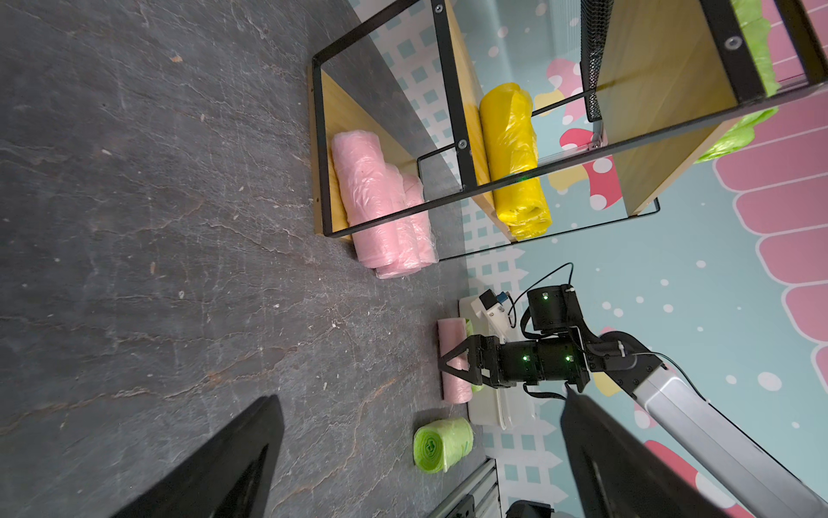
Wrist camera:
Q1. If the end effector should aim straight at the yellow roll at pixel <510, 139>, what in-plane move is needed? Round it.
A1. I'd say 4 inches right and 2 inches up.

Q2. How far off is the pale pink roll at pixel <450, 326> from the hand's fingertips? Round it.
A2. approx 17 inches

